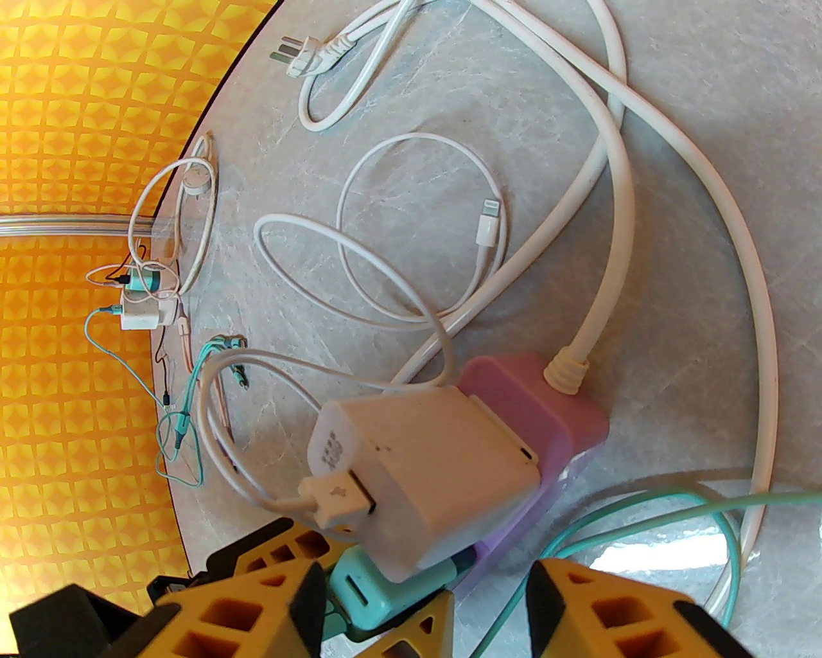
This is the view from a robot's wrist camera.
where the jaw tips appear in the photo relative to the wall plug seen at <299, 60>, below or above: below
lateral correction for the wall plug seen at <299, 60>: left
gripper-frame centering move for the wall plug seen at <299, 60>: 0.083 m to the left, 0.156 m up
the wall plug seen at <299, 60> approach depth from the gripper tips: 0.245 m
